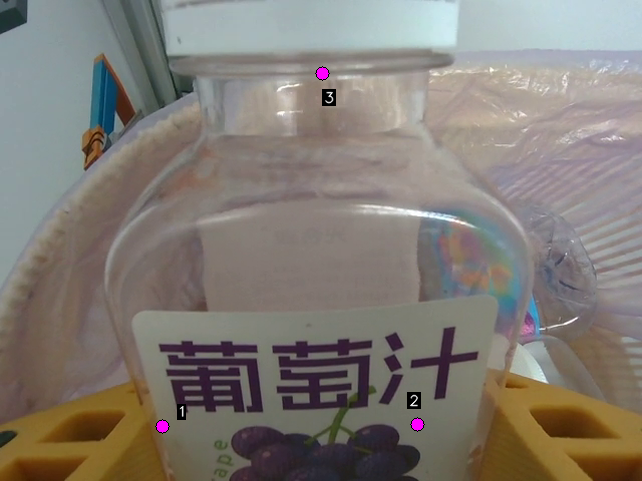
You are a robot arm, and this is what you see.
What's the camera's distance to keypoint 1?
6.3 cm.
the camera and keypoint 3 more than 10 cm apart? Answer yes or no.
No.
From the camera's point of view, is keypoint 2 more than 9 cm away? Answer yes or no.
No.
